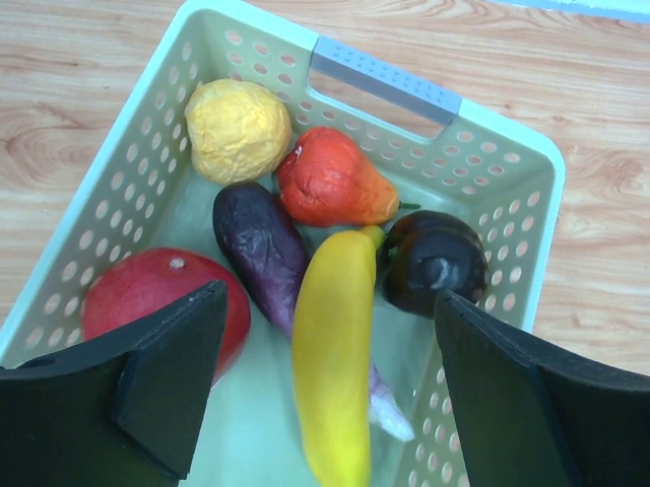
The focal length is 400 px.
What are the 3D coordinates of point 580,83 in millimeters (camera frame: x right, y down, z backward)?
(206, -136, -325)

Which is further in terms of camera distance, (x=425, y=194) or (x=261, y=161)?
(x=425, y=194)

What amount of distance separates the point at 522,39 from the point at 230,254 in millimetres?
297

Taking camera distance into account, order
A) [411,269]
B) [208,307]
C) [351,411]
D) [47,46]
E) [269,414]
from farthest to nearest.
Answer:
1. [47,46]
2. [269,414]
3. [411,269]
4. [351,411]
5. [208,307]

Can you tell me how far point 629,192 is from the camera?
12.27 inches

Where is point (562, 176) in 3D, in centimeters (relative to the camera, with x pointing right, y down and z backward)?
(12.0, -3.7, -20.4)

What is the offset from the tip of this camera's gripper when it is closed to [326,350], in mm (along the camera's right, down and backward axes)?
(-1, 29, -34)

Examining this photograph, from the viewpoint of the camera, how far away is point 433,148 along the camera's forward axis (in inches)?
9.21

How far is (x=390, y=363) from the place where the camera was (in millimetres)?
251

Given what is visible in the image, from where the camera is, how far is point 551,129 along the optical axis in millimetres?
311

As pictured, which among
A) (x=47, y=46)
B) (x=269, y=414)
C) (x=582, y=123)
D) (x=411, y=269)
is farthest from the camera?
(x=582, y=123)

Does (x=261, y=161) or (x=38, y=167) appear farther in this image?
(x=38, y=167)

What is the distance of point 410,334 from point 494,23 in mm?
262

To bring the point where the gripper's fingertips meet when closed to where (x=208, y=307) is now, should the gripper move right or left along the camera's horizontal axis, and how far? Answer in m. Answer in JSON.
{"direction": "left", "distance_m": 0.039}

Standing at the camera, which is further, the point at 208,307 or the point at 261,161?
the point at 261,161

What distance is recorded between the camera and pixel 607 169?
312 millimetres

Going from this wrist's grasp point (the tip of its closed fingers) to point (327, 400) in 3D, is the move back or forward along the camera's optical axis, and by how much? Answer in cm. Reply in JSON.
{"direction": "forward", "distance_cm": 3.3}

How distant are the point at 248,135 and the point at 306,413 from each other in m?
0.144

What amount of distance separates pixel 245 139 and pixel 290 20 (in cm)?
13.9

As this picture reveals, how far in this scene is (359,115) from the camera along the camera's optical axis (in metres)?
0.230

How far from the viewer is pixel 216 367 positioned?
184 millimetres

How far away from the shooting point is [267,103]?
0.216 meters

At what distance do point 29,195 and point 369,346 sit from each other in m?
0.221

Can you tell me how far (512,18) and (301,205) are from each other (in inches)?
10.21

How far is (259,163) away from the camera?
0.222m

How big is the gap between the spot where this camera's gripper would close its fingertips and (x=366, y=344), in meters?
0.051

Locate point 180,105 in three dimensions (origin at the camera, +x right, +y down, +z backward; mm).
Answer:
(-81, -77, -212)
